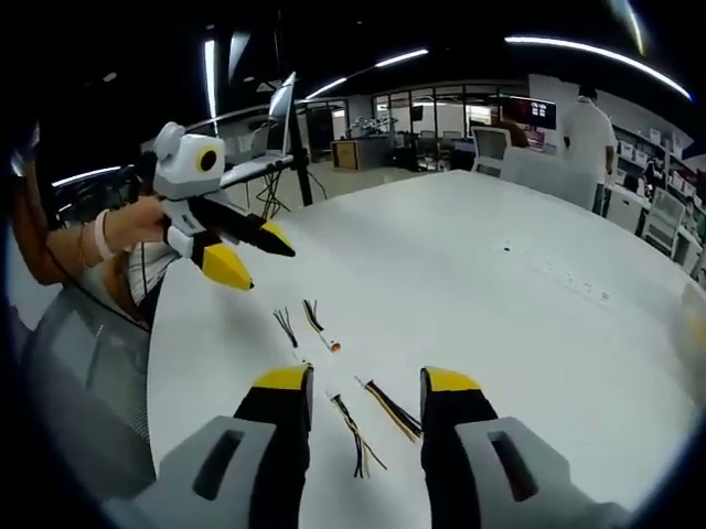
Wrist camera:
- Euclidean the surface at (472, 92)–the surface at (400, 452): 591 cm
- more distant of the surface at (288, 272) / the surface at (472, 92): the surface at (472, 92)
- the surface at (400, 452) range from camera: 13 cm
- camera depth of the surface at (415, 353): 21 cm
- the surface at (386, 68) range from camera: 400 cm
